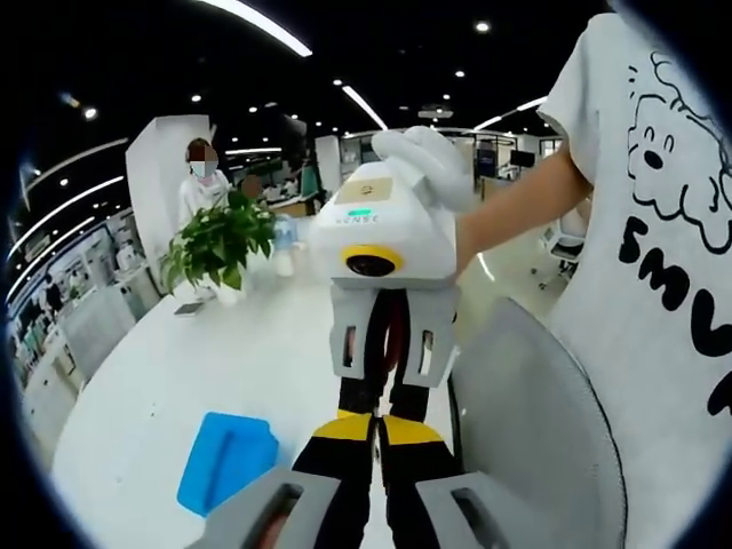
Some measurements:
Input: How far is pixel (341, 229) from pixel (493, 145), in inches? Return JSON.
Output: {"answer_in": 248.4}
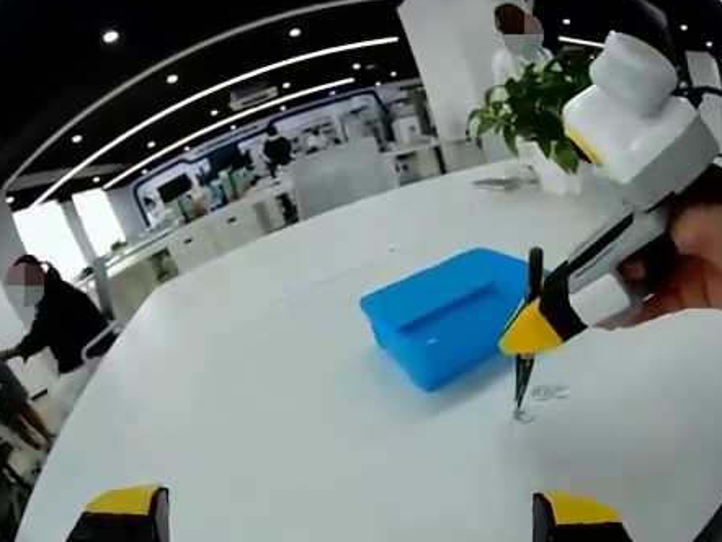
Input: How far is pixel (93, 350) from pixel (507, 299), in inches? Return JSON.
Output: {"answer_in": 71.0}
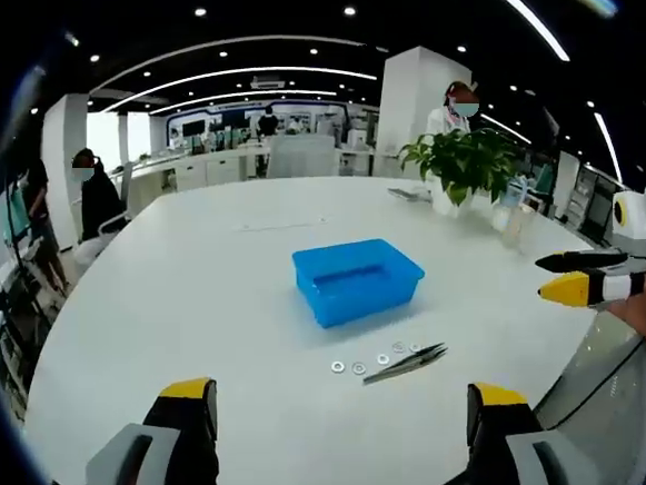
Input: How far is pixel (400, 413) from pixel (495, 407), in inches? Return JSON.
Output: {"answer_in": 6.7}
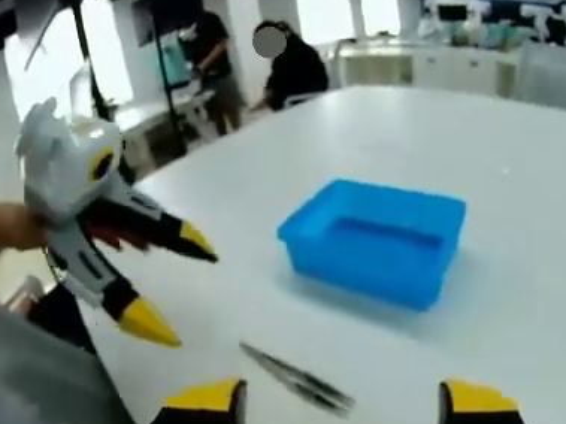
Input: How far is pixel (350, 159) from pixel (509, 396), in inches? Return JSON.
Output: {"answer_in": 19.0}
